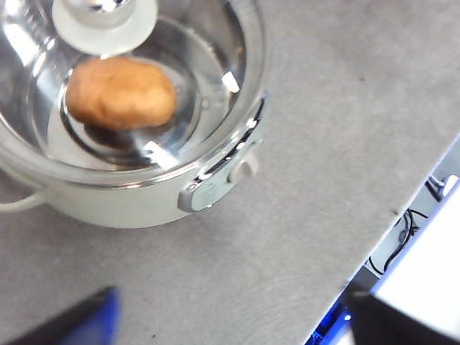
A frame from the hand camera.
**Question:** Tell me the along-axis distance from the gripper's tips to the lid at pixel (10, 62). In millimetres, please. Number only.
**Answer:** 242

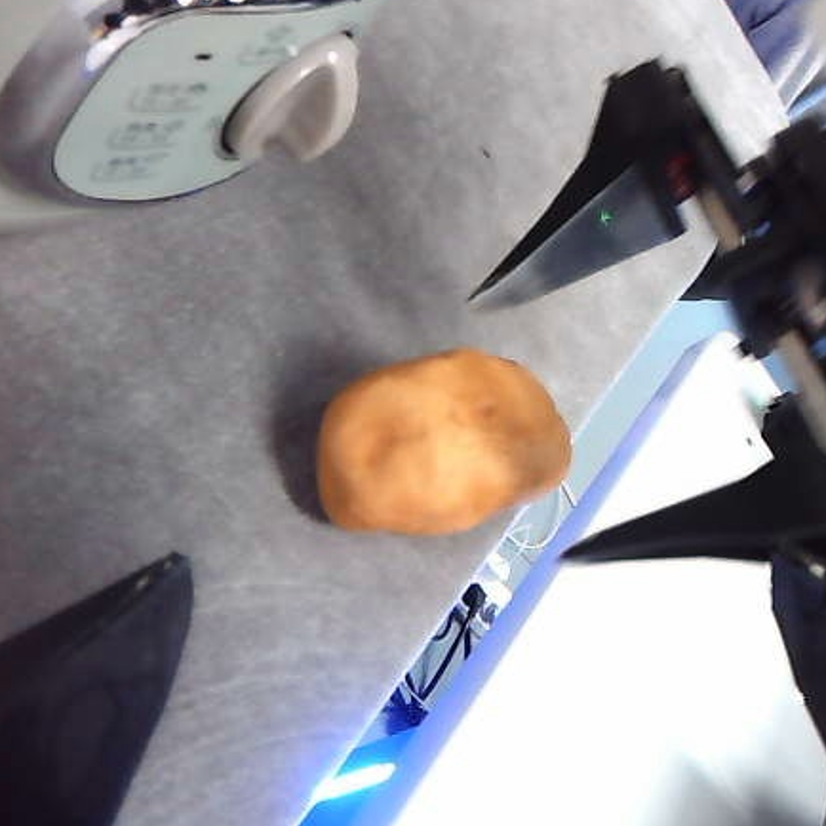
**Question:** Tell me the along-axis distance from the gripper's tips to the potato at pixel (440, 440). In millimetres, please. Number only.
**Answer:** 124

